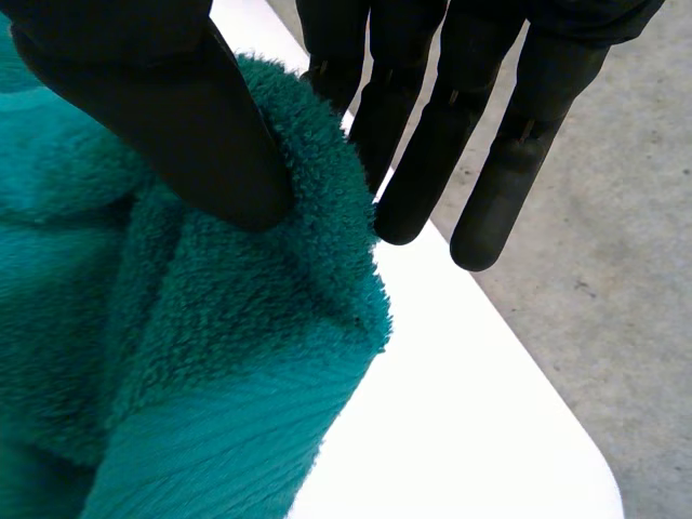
(1) Do you think point 612,143 or point 426,480 is closer to the camera?
Solution: point 426,480
(2) In three-dimensional space, how far apart are point 612,143 and point 426,480? Report lengths in cm. Roughly is fine.
Solution: 43
(3) how far is it point 630,141 to point 654,476
Report lengths in cm. Roughly is fine.
Solution: 42
(4) Find out if point 465,416 is farther than 80 cm from the camera
Reply YES or NO.
Solution: NO
(5) At what distance from the camera does point 654,476 appear? Report lengths in cm. Roughly is fine.
Solution: 54
(6) In this picture, how far from the camera is point 504,396? Report lengths in cm. Roughly is fine.
Solution: 45
(7) the depth at point 406,420? Report lengths in cm. Roughly is fine.
Solution: 30
(8) Report the depth value at point 630,141. Report lengths in cm. Roughly is fine.
Solution: 47
